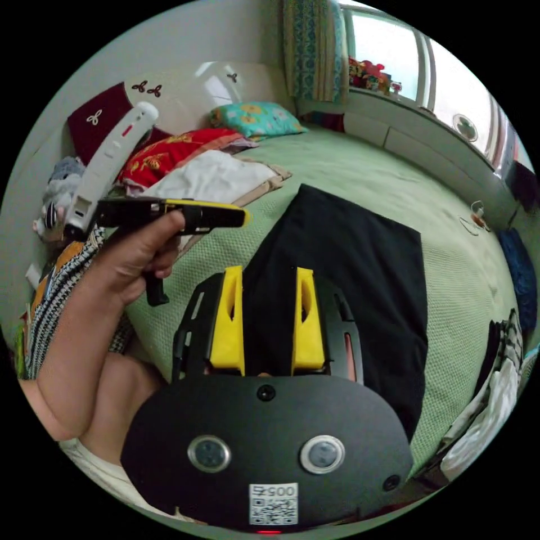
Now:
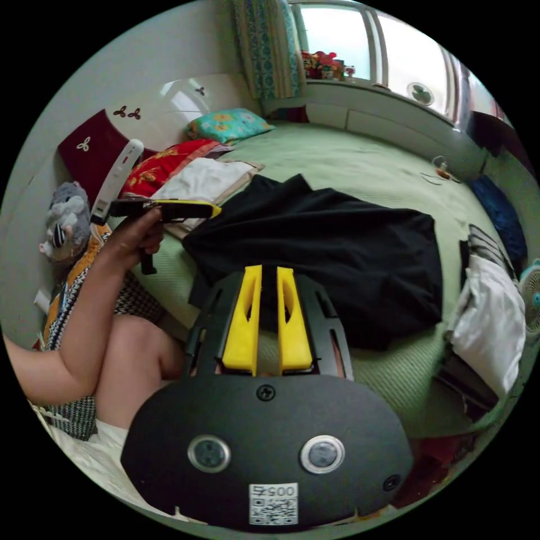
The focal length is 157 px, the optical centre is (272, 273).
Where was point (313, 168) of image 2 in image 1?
[351, 190]
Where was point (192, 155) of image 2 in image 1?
[207, 145]
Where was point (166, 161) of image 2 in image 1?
[176, 147]
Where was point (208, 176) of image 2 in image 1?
[216, 176]
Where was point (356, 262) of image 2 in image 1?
[390, 358]
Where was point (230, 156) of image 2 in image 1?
[251, 153]
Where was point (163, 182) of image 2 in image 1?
[167, 172]
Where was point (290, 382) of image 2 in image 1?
on the gripper
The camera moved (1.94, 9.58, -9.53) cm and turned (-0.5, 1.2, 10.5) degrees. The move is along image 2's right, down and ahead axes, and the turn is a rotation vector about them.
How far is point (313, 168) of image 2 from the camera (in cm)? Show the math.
In image 1: (351, 190)
Lens distortion: too large to triangulate
Depth ≈ 44.5 cm
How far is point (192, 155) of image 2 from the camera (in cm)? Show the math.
In image 1: (207, 145)
Lens distortion: too large to triangulate
Depth ≈ 55.4 cm
